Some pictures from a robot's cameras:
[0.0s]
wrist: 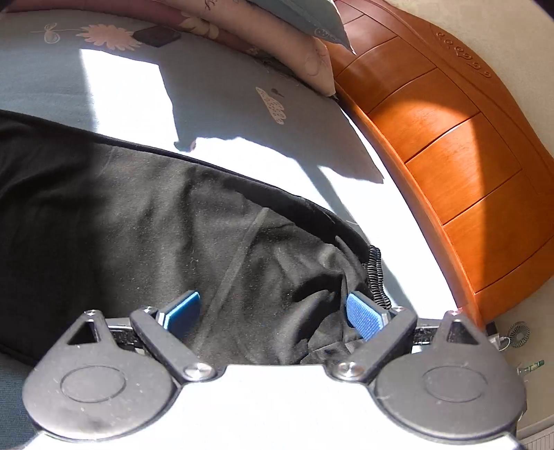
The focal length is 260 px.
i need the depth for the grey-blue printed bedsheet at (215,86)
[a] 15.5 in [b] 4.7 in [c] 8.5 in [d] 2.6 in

[a]

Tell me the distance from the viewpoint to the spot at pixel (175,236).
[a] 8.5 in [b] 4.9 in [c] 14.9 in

[a]

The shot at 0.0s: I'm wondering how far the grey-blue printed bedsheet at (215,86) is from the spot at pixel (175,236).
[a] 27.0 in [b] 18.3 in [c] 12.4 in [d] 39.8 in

[c]

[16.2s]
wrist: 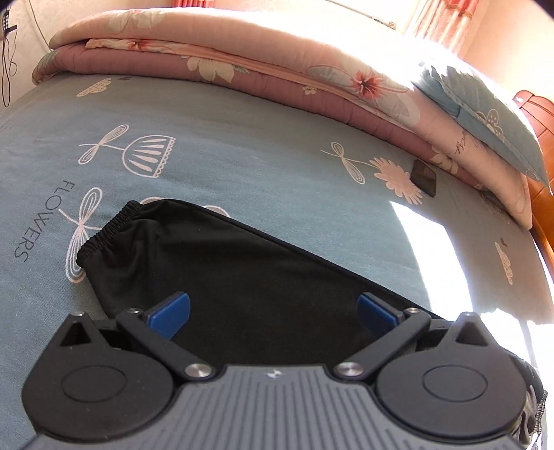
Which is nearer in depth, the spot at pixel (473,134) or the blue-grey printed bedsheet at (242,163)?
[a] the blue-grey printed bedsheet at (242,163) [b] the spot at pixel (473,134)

[a]

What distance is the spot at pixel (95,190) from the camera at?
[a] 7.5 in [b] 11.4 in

[b]

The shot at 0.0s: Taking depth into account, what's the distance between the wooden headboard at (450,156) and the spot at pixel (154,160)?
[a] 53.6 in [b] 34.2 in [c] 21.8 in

[b]

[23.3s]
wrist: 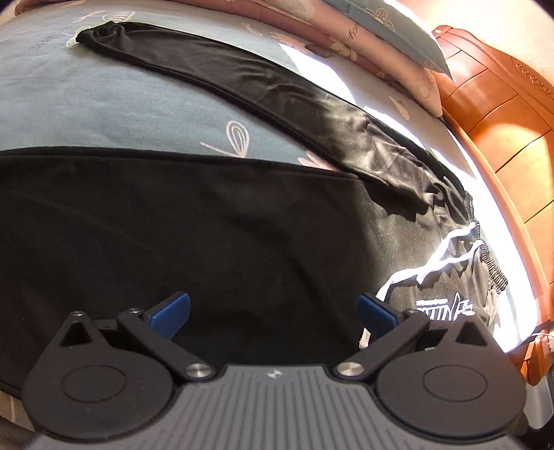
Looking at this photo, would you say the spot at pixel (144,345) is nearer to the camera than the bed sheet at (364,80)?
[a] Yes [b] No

[a]

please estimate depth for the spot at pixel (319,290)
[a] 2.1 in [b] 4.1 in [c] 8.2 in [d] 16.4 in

[c]

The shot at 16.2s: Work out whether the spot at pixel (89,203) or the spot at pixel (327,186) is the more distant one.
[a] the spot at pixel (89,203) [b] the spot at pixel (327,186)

[b]

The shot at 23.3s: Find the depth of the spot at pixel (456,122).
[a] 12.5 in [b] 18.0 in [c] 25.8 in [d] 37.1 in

[d]

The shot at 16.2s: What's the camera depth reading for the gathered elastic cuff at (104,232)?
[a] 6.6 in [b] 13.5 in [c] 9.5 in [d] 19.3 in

[c]

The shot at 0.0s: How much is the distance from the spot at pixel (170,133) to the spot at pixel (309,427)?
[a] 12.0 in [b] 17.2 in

[a]

